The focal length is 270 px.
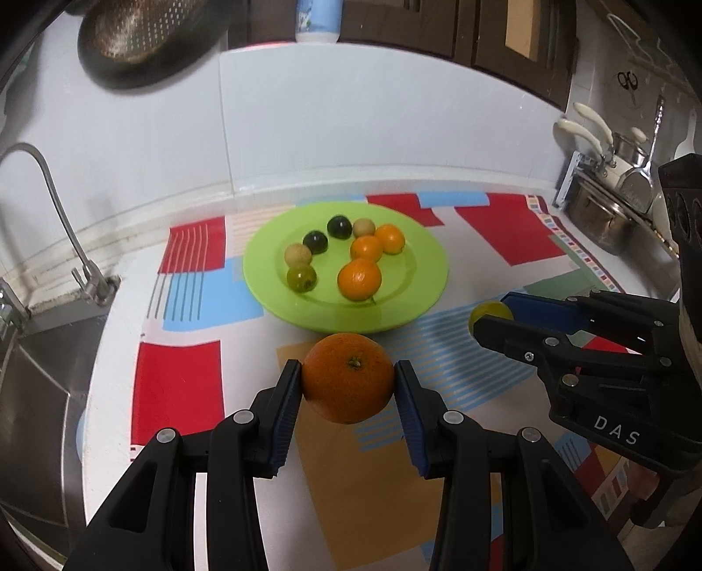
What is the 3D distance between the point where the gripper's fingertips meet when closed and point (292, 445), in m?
0.085

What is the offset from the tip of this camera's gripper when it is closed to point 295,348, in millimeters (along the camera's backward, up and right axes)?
(-91, -8, -44)

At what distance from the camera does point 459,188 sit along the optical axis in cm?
41.9

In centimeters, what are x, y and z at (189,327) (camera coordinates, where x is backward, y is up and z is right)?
(-22.7, -2.9, -15.2)

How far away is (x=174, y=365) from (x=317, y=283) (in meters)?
0.160

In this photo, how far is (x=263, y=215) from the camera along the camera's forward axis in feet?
1.118

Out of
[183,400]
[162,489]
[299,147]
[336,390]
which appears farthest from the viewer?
[299,147]

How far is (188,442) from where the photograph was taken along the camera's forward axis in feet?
0.215

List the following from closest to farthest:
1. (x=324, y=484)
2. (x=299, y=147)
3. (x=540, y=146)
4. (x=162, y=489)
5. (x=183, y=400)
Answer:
(x=162, y=489) < (x=324, y=484) < (x=183, y=400) < (x=299, y=147) < (x=540, y=146)

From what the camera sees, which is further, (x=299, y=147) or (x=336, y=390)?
(x=299, y=147)

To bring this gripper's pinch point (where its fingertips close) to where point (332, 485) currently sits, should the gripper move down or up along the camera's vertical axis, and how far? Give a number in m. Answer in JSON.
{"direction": "down", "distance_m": 0.089}

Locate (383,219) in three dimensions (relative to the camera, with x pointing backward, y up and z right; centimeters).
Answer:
(-33.7, 10.1, 4.6)

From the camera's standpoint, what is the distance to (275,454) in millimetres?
66

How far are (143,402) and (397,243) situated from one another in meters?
0.295

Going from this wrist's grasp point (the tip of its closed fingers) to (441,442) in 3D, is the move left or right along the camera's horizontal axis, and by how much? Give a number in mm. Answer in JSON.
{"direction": "right", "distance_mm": 28}

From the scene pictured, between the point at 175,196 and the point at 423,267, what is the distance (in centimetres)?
34.4

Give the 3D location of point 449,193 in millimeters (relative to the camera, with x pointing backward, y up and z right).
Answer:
(-416, 179, 175)

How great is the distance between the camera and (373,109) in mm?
303

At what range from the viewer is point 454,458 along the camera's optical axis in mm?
60

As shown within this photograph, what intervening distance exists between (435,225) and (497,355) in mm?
216

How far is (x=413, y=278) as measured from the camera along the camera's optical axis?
0.894 ft

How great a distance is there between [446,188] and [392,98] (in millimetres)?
183

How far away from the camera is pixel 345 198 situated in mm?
375

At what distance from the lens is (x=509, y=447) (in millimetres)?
62

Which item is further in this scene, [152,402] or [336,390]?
[152,402]

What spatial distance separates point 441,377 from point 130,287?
36.9cm
